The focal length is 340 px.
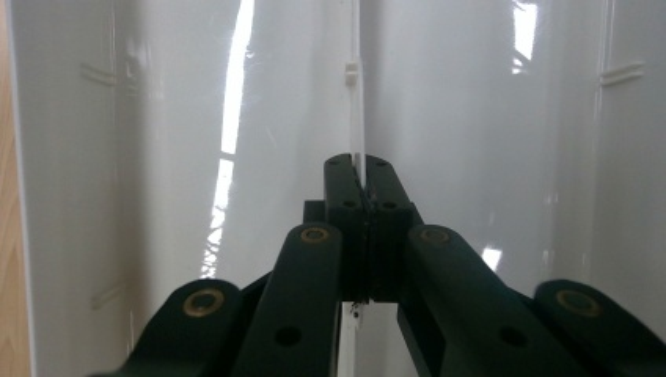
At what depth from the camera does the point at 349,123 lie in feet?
0.584

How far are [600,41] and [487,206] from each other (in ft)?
0.328

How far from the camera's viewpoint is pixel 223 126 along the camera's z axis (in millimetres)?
184

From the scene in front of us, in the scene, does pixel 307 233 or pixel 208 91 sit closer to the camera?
pixel 307 233

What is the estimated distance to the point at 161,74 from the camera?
0.183 m

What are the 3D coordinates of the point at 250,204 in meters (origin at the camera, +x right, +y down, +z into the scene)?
(-0.044, 0.009, 0.186)

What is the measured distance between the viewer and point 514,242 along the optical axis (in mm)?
181

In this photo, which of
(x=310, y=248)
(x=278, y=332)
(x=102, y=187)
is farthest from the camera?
(x=102, y=187)

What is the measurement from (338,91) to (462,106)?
2.56 inches

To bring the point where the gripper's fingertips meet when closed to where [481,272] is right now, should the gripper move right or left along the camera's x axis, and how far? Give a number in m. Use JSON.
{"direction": "right", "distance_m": 0.019}

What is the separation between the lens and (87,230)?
164mm

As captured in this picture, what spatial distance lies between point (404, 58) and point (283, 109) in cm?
6.8

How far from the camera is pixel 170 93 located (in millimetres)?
184

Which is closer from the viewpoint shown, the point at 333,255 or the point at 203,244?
the point at 333,255

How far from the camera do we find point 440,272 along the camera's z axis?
6.8cm

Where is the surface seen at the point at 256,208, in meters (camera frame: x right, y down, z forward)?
(-0.041, 0.011, 0.186)

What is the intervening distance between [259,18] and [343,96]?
0.198ft

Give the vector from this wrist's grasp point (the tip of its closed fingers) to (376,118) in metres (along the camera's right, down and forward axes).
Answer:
(0.013, -0.043, 0.065)

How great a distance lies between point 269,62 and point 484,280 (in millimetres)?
155

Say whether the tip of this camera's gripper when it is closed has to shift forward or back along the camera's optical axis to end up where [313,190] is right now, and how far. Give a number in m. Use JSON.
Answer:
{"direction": "forward", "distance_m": 0.071}

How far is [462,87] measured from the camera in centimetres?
17.6

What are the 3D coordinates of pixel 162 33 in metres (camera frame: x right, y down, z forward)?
(-0.091, -0.083, 0.182)

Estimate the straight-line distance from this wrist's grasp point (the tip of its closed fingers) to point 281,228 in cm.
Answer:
8.4

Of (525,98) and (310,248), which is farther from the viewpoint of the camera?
(525,98)

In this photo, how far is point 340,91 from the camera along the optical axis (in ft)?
0.585

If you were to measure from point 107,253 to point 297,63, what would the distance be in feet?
0.460

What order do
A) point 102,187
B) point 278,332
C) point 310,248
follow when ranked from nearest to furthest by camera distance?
point 278,332, point 310,248, point 102,187
